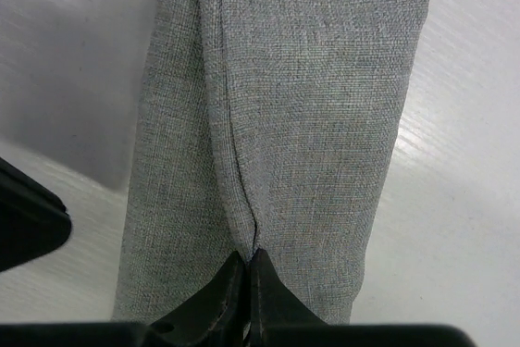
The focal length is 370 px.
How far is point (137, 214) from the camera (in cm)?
15.3
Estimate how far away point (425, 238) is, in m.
0.182
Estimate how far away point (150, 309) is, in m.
0.164
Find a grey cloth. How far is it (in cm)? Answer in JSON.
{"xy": [274, 91], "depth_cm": 13.8}
